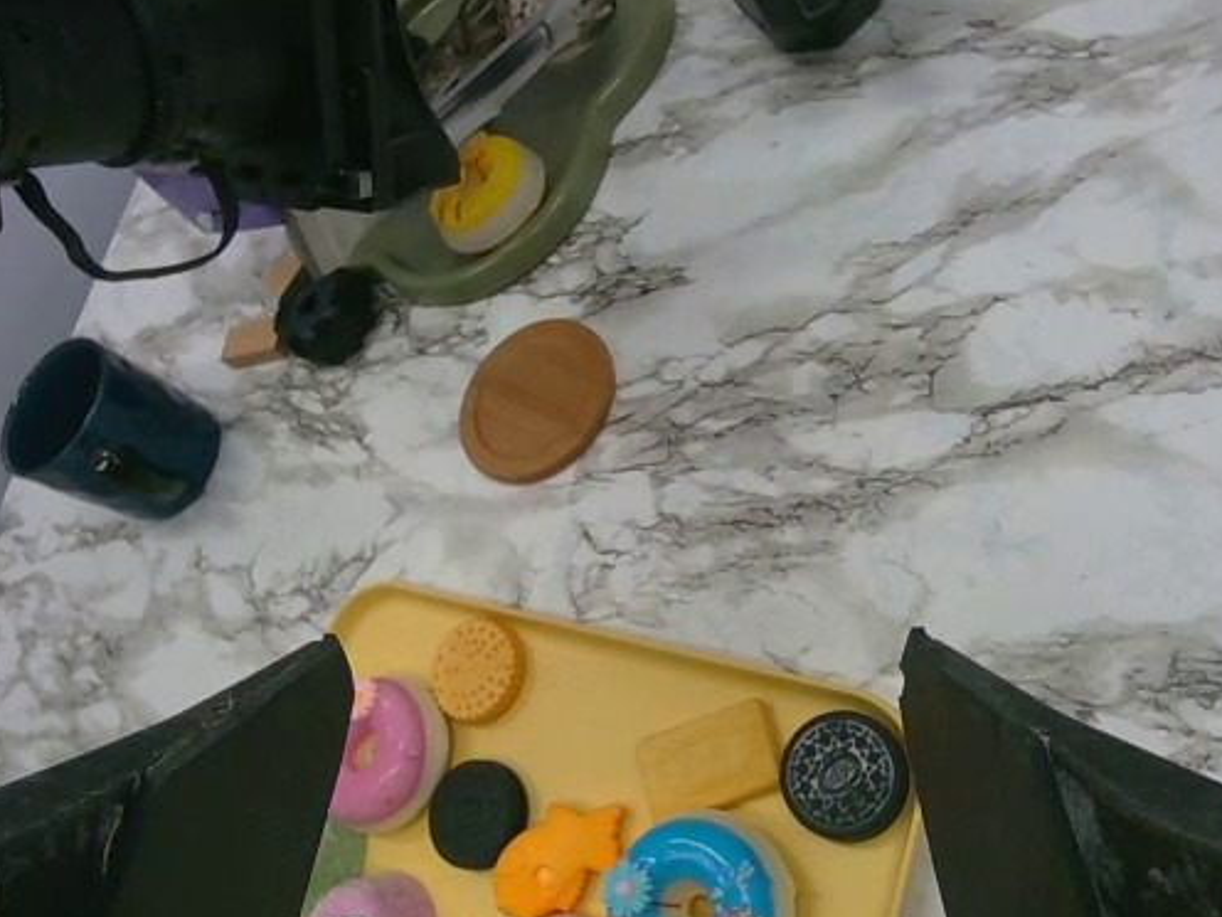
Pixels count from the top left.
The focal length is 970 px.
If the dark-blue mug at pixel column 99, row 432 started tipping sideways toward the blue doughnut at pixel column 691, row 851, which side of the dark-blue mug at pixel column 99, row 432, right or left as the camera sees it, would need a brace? right
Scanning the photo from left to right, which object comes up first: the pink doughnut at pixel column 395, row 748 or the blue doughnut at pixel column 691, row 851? the pink doughnut
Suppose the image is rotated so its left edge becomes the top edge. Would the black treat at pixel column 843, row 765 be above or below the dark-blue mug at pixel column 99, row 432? below
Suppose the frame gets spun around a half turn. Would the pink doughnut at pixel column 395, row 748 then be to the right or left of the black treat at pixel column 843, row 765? right
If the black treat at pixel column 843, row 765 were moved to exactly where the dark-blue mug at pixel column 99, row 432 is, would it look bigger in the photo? no
